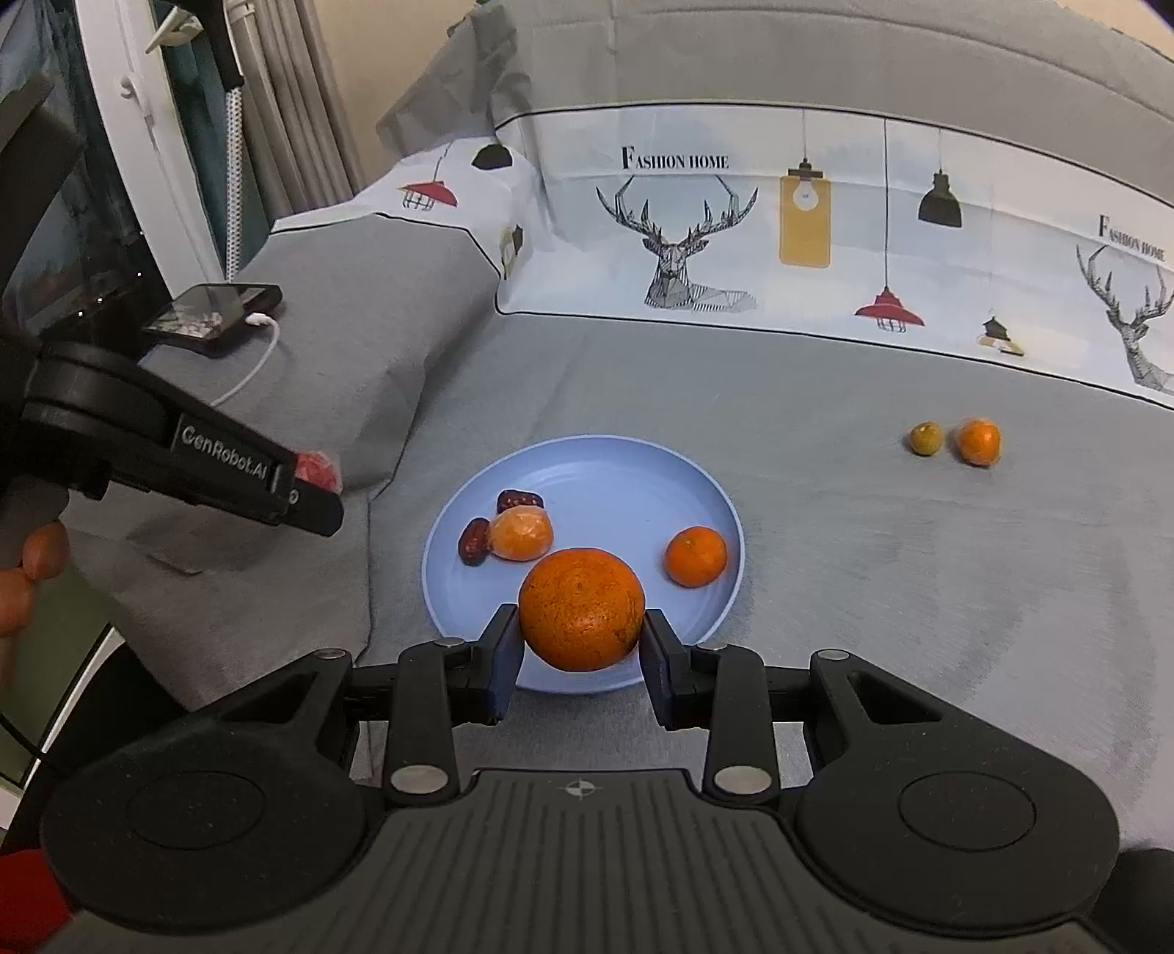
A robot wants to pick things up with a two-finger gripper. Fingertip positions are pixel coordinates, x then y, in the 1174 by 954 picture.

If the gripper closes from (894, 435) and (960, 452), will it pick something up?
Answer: No

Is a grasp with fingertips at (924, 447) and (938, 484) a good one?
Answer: No

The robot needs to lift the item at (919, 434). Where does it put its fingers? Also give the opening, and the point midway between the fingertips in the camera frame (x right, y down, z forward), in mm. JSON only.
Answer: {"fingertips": [[912, 423], [930, 465]], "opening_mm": 50, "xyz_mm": [266, -39, 373]}

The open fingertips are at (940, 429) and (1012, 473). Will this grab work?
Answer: Yes

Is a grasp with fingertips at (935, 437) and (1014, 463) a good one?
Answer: No

